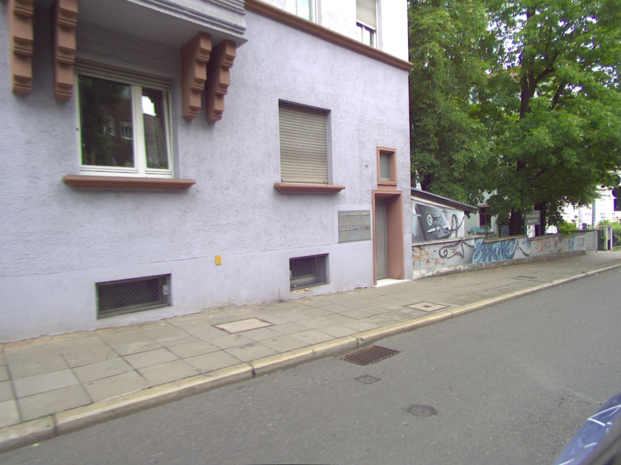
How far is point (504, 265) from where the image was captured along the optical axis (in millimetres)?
14743

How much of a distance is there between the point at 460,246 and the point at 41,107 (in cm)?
1174

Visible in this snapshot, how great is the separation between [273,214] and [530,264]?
12.1m

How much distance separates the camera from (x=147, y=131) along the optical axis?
6.43m

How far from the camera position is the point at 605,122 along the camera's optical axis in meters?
14.8

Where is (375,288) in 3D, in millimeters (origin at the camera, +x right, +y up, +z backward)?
(1478, -1232, -8876)

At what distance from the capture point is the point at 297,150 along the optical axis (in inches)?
315

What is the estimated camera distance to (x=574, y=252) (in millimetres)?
20828

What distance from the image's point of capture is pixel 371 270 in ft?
31.3

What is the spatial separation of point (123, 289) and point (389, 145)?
7.02m

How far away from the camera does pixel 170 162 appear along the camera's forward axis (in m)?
6.28

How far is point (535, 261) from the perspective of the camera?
16596 mm

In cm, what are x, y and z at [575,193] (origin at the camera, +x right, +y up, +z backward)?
(1333, 190, -2015)

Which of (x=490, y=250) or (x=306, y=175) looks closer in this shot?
(x=306, y=175)

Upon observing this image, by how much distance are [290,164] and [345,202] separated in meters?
1.68

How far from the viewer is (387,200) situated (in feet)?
34.6

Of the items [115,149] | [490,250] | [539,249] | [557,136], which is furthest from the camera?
[539,249]

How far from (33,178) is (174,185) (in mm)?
1917

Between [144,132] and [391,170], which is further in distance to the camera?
[391,170]

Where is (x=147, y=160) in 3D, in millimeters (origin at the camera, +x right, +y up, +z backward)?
(-2669, 1137, -6168)

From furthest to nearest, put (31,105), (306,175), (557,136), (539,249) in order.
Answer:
(539,249), (557,136), (306,175), (31,105)

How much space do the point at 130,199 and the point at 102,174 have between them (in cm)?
60

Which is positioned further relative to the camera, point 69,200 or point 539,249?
point 539,249
